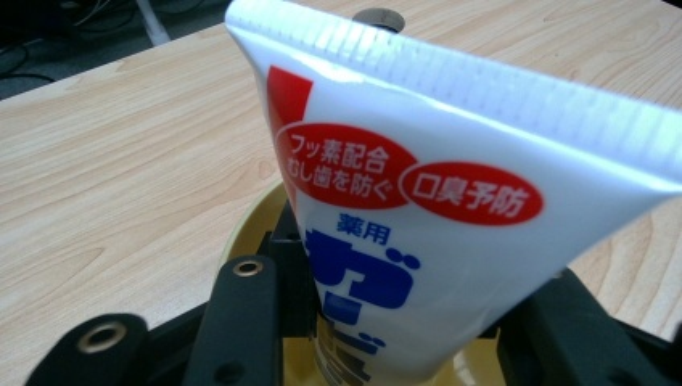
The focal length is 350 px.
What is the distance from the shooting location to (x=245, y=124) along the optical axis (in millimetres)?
255

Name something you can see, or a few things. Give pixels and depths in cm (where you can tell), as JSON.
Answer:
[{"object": "grommet", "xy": [378, 16], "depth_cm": 33.1}, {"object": "yellow cup", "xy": [251, 219]}, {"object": "white toothpaste tube", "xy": [451, 185]}]

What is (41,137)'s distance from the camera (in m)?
0.249

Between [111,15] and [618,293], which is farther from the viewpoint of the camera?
[111,15]

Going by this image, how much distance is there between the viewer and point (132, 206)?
21.7 cm

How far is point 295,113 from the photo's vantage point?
1.88 inches

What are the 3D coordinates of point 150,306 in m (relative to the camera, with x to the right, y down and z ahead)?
(-0.101, 0.060, 0.184)

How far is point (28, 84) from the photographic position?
3.969 feet

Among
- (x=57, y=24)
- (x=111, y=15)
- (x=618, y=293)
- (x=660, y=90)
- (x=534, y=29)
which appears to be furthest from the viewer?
(x=111, y=15)

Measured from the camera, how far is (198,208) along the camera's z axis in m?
0.216

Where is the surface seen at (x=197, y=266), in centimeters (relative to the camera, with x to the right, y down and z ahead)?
(-8.1, 4.1, 19.6)

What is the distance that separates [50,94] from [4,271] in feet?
0.492

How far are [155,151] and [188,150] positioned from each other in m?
0.023

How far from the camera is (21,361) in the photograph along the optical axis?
0.169 m

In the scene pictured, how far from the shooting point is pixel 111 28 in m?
1.391

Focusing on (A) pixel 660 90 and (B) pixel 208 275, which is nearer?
(B) pixel 208 275

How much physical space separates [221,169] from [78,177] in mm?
94
